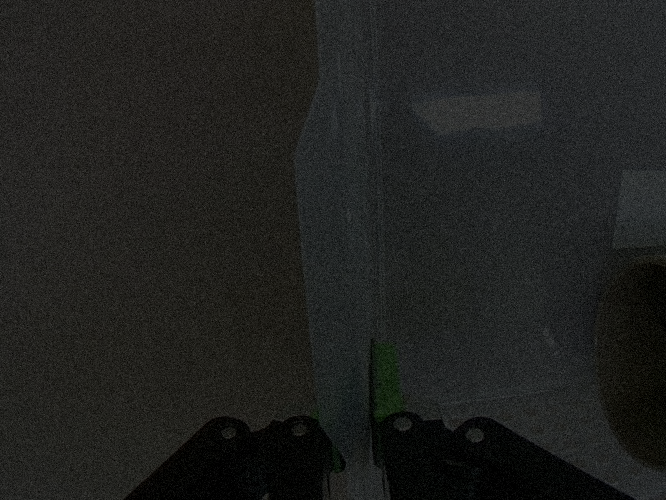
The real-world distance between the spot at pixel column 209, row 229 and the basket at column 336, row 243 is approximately 0.091 meters.
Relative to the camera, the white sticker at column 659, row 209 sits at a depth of 0.158 meters.
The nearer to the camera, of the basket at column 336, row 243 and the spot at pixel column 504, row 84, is the basket at column 336, row 243.
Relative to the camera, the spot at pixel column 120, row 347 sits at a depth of 0.192 meters.
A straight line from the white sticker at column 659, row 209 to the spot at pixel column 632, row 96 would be 0.051 meters long.
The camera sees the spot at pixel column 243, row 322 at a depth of 0.185 meters.
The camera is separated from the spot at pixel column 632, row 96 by 0.142 meters.
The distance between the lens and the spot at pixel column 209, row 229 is 0.170 meters.
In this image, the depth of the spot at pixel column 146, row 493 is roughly 0.075 meters.
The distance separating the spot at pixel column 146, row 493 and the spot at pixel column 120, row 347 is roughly 0.132 meters.
